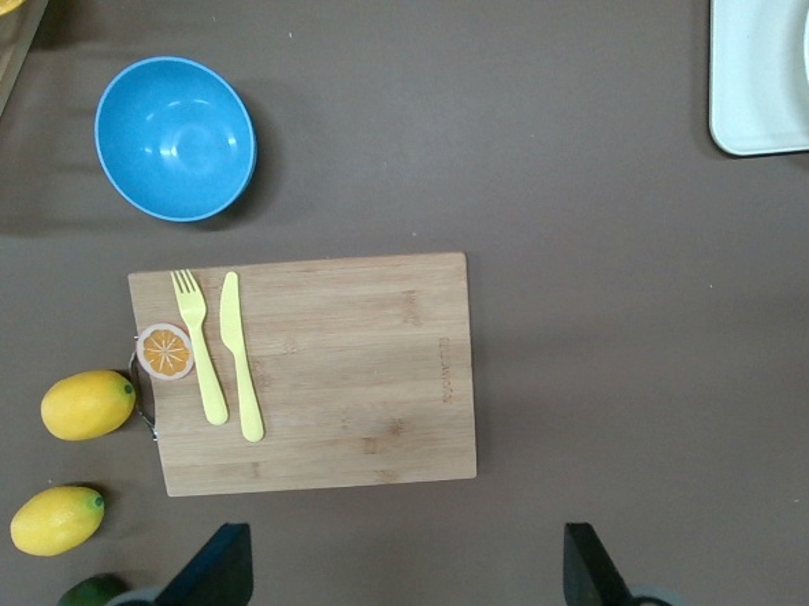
1. Horizontal and vertical move so the jaws point at the cutting board seen at <360, 341> in cm? A rough figure will do. Say it as you would aloud.
seven centimetres left, then two centimetres up
2. If the hand keeps moving straight where it points, how far until the fingertips are level with the cutting board seen at <360, 341> in cm? A rough figure will do. Say it as you would aloud.
thirty-seven centimetres
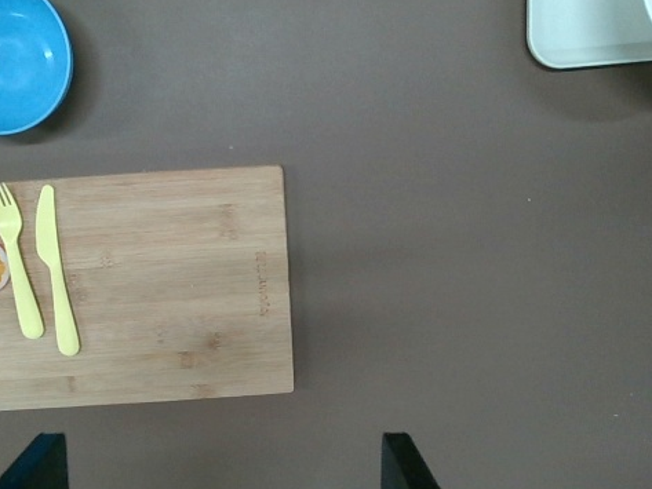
3. Horizontal and vertical move so the jaws point at the cutting board seen at <177, 258> in cm? A rough figure will do. Say it as you would aloud.
seven centimetres left, then one centimetre up
4. If the hand keeps moving straight where it points, how far until the fingertips are level with the cutting board seen at <177, 258> in cm? A rough figure will do. Say it as you would aloud.
thirty-seven centimetres
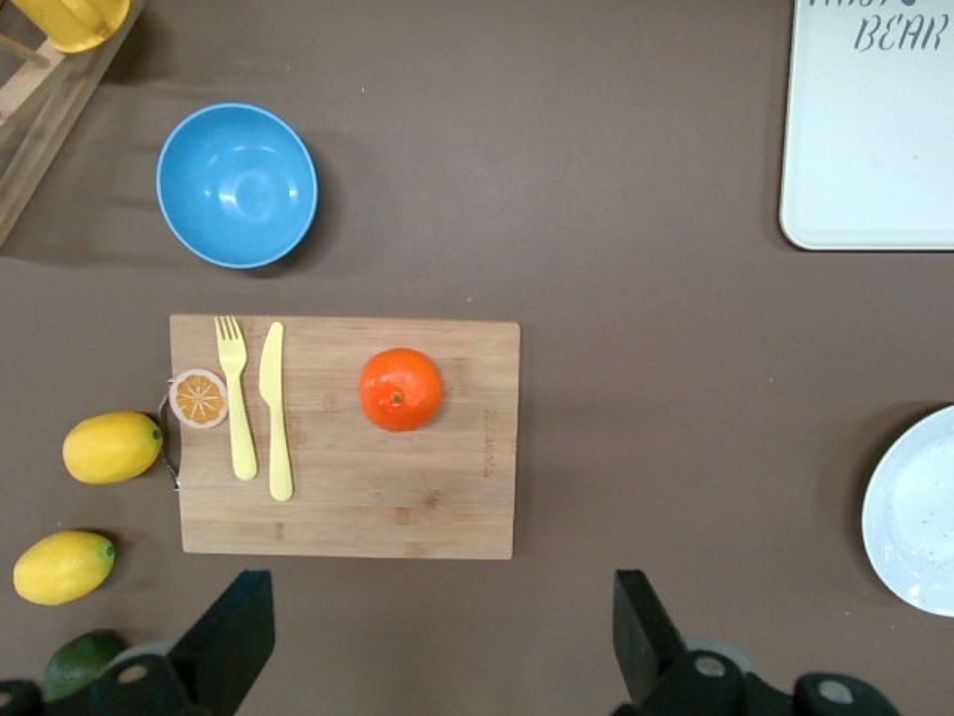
5. Horizontal and vertical move so the jaws point at the orange seen at <403, 388> in cm? A rough figure will do. Say it as you would aloud.
six centimetres left, then one centimetre up
6. If the hand keeps moving straight where it points, how far until the fingertips are level with the orange seen at <403, 388> in cm? A rough figure will do. Say it as you would aloud.
thirty-four centimetres
